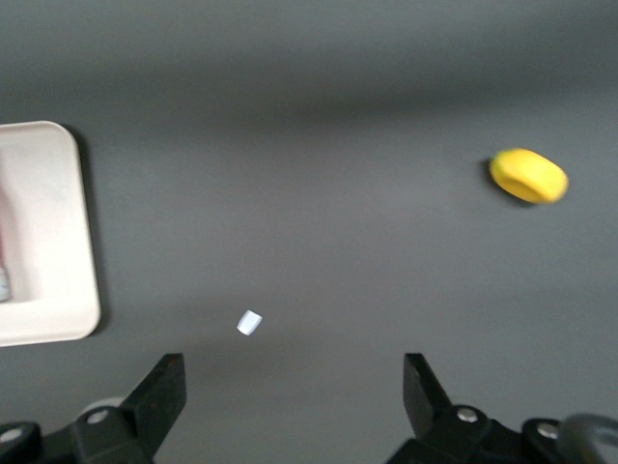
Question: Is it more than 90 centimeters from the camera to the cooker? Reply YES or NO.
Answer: no cooker visible

